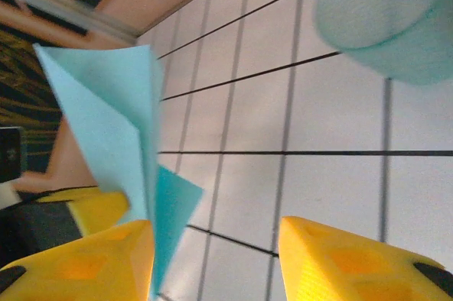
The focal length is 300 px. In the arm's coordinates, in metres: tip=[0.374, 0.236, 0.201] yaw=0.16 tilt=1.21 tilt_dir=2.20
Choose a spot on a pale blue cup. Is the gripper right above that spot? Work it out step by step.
Pale blue cup: pixel (392, 13)
Spot straight below the gripper: (435, 263)
Gap right in the picture: about 0.052 m (as if seen from straight overhead; perspective puts the point's pixel left of the landing spot)
Gap up in the picture: about 0.116 m
Picture right, in the arm's axes = (cos(yaw), sin(yaw)) = (cos(0.16), sin(0.16)) = (0.987, 0.159)
Picture up, in the arm's axes = (-sin(yaw), cos(yaw)) = (-0.159, 0.987)
Move = gap right * picture right + gap up * picture up = 0.052 * (0.987, 0.159) + 0.116 * (-0.159, 0.987) = (0.033, 0.123) m
Goal = tip + move = (0.374, 0.236) + (0.033, 0.123) = (0.407, 0.359) m
Length of the move = sqrt(0.033^2 + 0.123^2) = 0.127 m
Lined up (within 0.02 m)? 0.127 >= 0.02, so no
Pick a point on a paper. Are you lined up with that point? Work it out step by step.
Paper: pixel (109, 112)
Spot straight below the gripper: (435, 263)
Gap right in the picture: about -0.112 m
Gap up in the picture: about 0.099 m
Picture right, in the arm's axes = (cos(yaw), sin(yaw)) = (cos(0.16), sin(0.16)) = (0.987, 0.159)
Picture up, in the arm's axes = (-sin(yaw), cos(yaw)) = (-0.159, 0.987)
Move = gap right * picture right + gap up * picture up = -0.112 * (0.987, 0.159) + 0.099 * (-0.159, 0.987) = (-0.126, 0.080) m
Goal = tip + move = (0.374, 0.236) + (-0.126, 0.080) = (0.248, 0.316) m
Length of the move = sqrt((-0.126)^2 + 0.080^2) = 0.149 m
Lined up (within 0.02 m)? 0.149 >= 0.02, so no
